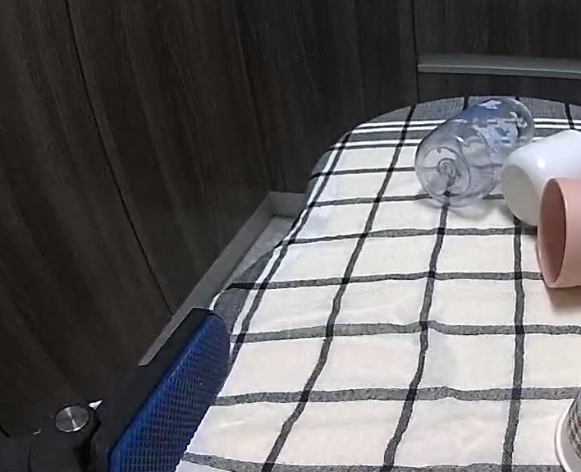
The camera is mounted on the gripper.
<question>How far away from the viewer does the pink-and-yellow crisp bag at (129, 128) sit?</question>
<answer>This image doesn't seem to have a pink-and-yellow crisp bag in it.</answer>
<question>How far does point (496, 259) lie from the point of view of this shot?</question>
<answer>Its depth is about 345 mm.</answer>
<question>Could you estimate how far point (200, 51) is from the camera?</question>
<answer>I'd estimate 928 mm.</answer>
